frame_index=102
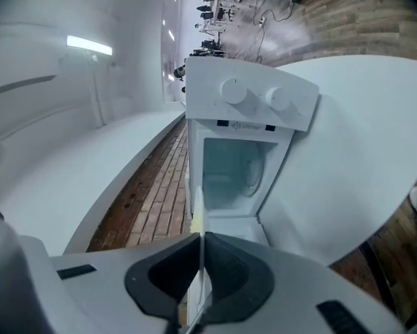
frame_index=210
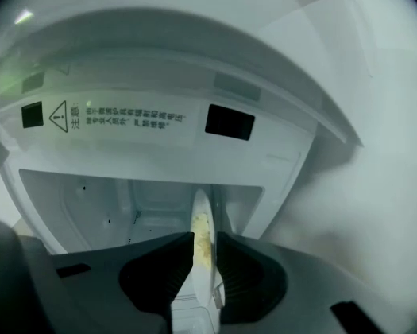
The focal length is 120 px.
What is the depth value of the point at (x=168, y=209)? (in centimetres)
39.0 centimeters
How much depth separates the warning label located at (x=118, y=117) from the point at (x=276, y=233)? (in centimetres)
6.5 centimeters
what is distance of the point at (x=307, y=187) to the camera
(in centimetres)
8.4 centimeters
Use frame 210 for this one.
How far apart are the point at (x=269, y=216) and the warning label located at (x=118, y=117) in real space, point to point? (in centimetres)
12.2 centimeters
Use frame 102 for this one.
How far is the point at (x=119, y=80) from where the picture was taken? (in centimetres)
218.7 centimeters
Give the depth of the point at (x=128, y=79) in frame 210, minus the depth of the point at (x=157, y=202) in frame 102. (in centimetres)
-56.9 centimeters
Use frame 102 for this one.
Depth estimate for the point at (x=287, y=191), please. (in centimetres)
28.4 centimeters
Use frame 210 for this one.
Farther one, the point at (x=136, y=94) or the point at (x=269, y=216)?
the point at (x=269, y=216)
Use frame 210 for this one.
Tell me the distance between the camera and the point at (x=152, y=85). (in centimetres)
3.9 centimeters
